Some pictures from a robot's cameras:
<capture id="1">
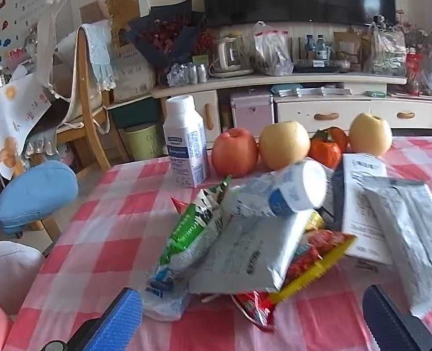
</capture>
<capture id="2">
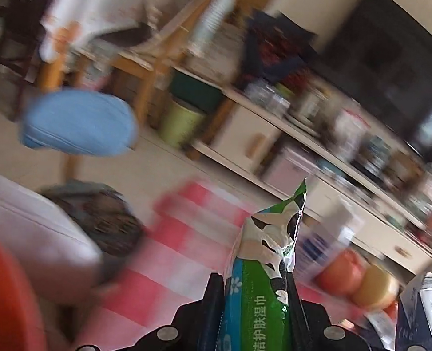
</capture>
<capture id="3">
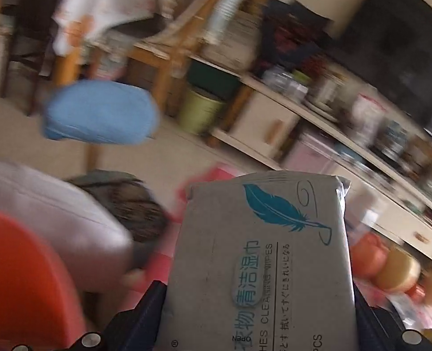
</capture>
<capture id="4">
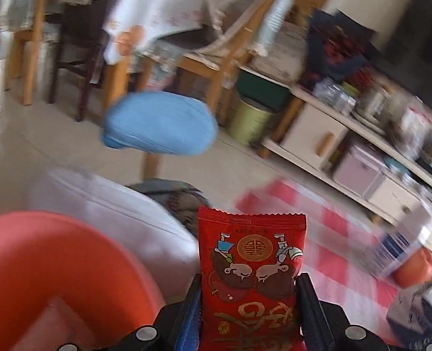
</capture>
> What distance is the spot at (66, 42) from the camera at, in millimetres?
1149 mm.
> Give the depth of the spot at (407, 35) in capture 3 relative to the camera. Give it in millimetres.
1147 mm.
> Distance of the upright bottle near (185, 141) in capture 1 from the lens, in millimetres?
390 mm.
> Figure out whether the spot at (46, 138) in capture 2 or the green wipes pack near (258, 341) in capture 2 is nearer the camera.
The green wipes pack near (258, 341) in capture 2.
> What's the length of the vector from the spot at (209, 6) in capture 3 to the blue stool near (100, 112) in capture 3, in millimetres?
796 mm.
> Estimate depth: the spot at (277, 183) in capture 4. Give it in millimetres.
477 mm.
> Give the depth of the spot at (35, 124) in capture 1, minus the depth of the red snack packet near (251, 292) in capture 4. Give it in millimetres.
1143 mm.
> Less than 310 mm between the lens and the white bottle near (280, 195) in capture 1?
Yes.
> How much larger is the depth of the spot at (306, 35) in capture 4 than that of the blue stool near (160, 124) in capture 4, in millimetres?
658 mm.
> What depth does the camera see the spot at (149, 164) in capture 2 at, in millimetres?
1316 mm.
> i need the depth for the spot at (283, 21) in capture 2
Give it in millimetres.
1349 mm.
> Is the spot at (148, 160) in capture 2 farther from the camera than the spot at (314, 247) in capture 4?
Yes.
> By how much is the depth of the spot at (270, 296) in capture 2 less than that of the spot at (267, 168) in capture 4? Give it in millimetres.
1377 mm.
